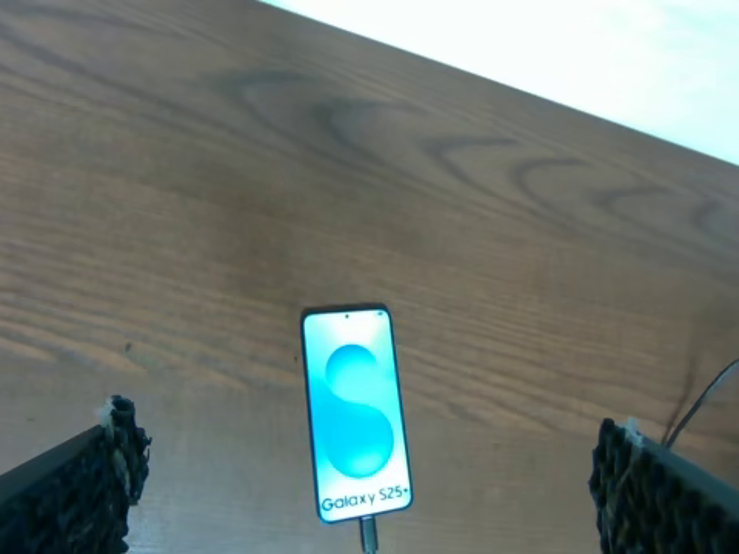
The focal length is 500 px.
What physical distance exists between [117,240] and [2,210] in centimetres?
8.0

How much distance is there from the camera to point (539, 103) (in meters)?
0.543

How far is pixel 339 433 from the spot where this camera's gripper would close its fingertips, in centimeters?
30.2

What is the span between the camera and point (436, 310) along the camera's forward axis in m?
0.443

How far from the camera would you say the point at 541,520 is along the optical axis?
1.386 ft

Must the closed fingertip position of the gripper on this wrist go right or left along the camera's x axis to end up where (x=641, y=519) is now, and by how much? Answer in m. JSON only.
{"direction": "right", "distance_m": 0.047}

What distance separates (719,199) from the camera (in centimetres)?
59.2

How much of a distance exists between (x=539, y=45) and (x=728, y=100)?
219 mm

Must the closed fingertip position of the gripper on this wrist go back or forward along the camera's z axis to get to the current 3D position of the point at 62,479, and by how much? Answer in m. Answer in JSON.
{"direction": "back", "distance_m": 0.019}

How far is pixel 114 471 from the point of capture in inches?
3.60

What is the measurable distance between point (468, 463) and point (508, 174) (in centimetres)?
28.1

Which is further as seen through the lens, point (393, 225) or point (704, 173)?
point (704, 173)

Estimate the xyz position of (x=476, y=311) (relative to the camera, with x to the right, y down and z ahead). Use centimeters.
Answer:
(9.7, 3.1, 45.5)

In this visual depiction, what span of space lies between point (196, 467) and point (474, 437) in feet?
0.733

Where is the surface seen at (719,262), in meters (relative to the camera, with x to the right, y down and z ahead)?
(0.401, -0.017, 0.565)

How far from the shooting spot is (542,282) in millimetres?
485

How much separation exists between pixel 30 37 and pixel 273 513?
0.418 metres

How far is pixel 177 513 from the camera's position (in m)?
0.346

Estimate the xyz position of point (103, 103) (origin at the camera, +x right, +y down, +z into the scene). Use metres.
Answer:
(-0.214, -0.140, 0.402)

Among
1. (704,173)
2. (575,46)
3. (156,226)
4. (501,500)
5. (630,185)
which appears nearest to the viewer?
(156,226)

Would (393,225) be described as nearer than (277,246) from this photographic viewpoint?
No

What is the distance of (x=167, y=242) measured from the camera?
390 mm

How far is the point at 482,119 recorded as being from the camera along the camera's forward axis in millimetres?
513

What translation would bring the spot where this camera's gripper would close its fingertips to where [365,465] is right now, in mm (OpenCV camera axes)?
(-3, 111, 288)

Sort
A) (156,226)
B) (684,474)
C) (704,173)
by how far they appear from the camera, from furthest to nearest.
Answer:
(704,173) → (156,226) → (684,474)

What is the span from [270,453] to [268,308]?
0.361 ft

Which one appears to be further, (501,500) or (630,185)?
(630,185)
